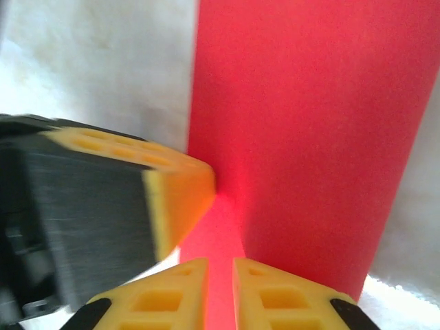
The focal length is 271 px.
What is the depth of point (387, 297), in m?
0.090
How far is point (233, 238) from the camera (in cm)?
12.0
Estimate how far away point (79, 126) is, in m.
0.111
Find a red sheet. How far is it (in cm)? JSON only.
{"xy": [309, 137], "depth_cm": 9.3}
